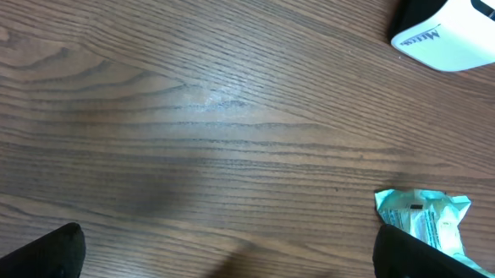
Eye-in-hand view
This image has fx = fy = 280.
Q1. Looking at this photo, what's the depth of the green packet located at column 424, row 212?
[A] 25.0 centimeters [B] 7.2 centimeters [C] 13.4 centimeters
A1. A

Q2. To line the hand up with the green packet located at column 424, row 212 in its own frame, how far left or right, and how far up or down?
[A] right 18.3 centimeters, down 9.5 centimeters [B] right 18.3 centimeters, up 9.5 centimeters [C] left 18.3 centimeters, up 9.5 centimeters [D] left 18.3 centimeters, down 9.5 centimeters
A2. A

